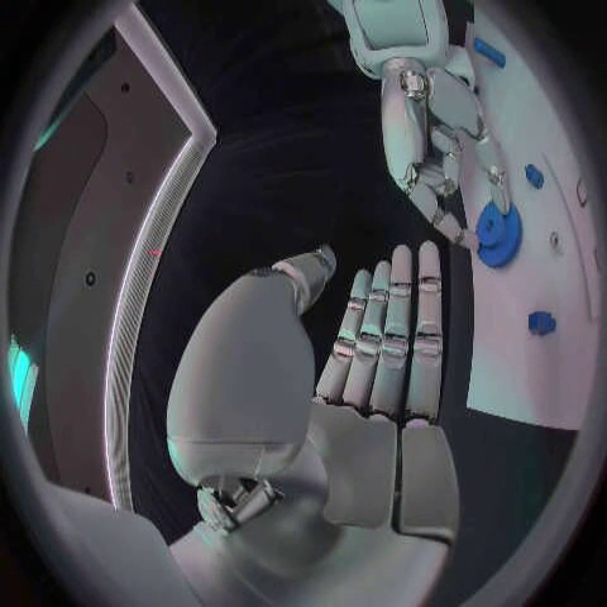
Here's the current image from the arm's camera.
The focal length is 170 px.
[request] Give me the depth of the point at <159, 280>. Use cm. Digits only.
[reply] 91.7
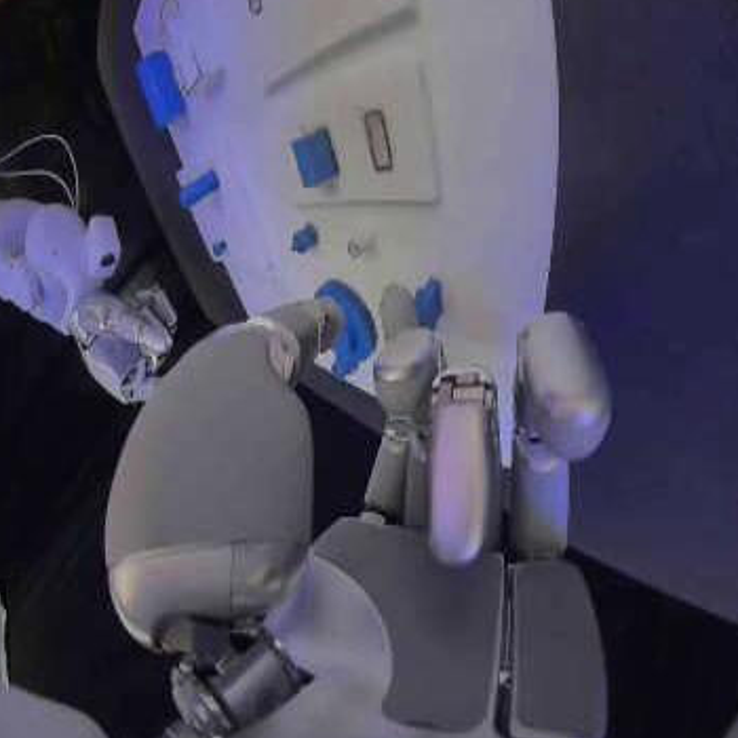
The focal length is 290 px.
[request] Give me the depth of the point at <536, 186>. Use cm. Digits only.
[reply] 9.5
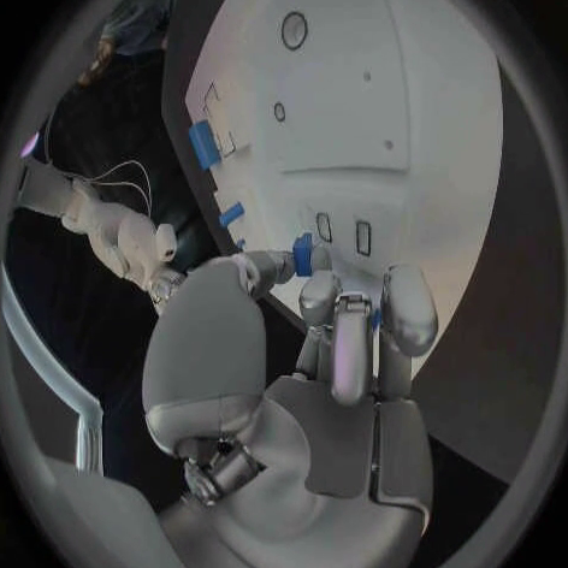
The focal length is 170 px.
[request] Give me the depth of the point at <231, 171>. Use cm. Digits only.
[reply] 21.9
